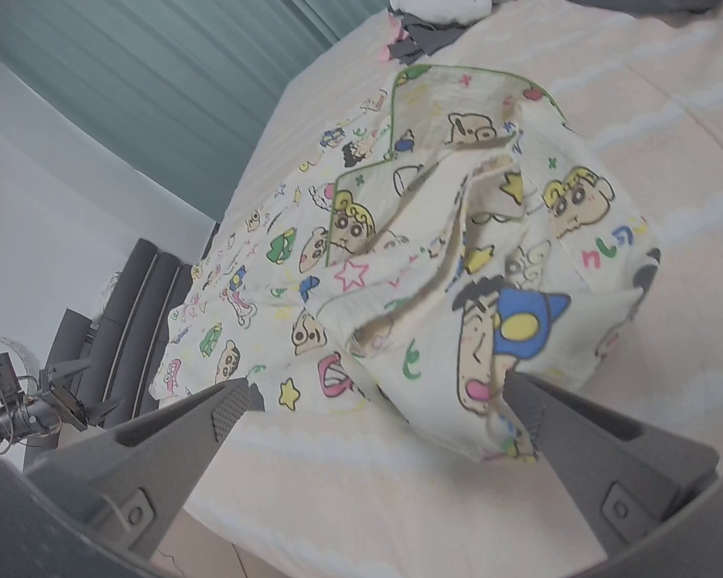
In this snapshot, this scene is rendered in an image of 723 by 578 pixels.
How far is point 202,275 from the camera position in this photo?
1.627 feet

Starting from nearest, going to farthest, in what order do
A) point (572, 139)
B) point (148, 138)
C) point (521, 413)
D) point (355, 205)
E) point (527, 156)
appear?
point (521, 413) → point (572, 139) → point (527, 156) → point (355, 205) → point (148, 138)

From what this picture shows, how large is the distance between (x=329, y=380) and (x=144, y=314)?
6.009 ft

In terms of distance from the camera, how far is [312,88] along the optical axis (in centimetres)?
66.1

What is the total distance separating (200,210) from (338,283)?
90.56 inches

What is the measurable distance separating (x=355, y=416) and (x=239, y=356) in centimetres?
15.5

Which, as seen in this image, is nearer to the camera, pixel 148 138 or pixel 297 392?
pixel 297 392

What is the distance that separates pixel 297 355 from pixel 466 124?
214 millimetres

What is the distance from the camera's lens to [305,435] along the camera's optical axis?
0.174m

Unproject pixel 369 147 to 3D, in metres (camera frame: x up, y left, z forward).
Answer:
(0.156, -0.009, 0.276)

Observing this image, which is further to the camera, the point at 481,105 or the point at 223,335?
the point at 223,335

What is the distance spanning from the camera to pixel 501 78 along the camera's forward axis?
0.132 meters

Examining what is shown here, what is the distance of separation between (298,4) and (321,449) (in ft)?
5.222

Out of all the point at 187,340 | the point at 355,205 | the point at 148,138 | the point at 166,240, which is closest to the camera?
the point at 355,205

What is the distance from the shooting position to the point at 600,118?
12.4cm

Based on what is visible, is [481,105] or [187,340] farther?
[187,340]

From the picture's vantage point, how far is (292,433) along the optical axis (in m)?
0.180

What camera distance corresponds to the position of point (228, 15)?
0.847 metres

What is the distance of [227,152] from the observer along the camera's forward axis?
1.575 metres

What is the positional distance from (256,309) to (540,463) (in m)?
0.257

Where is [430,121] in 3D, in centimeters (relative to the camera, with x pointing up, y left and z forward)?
(12.4, -5.2, 17.6)

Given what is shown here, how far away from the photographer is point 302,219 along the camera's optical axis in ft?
0.976

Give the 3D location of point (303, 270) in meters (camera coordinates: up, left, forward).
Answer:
(0.017, 0.056, 0.260)
